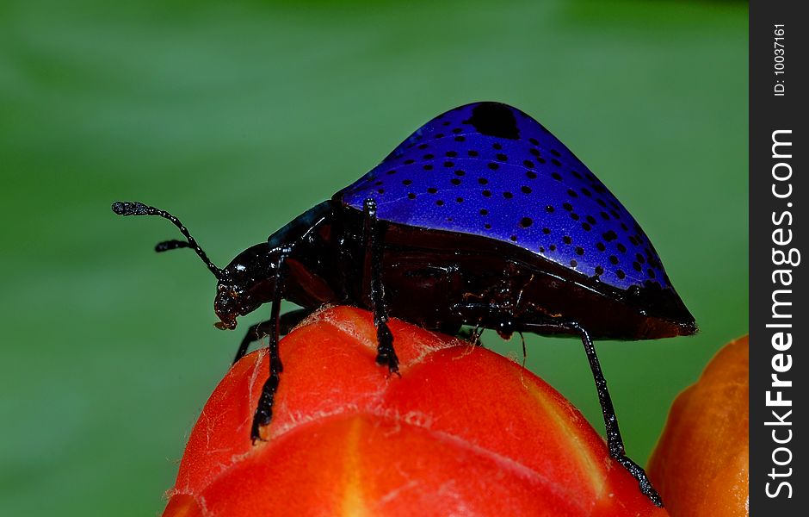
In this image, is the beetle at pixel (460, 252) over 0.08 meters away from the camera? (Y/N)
N.
